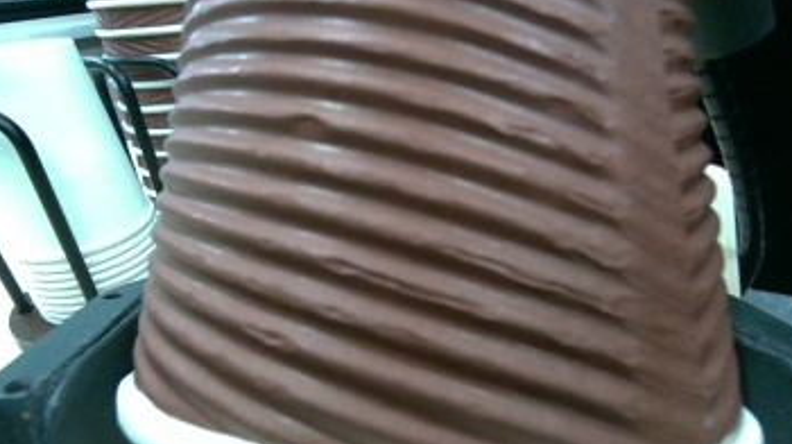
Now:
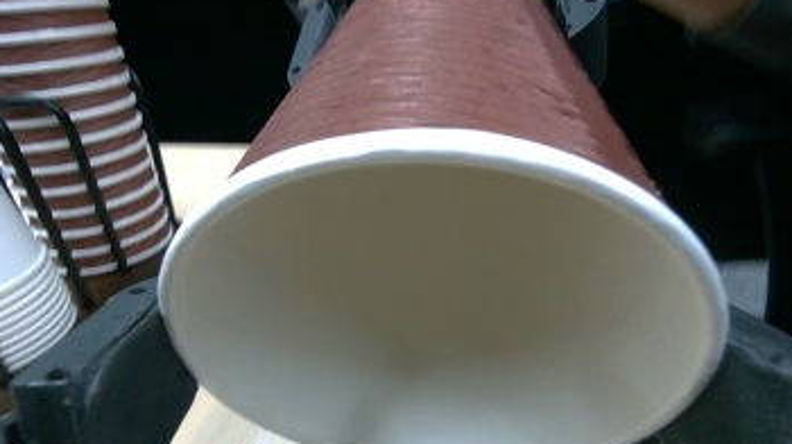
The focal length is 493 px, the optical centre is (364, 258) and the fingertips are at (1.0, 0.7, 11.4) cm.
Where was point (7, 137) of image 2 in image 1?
[131, 96]
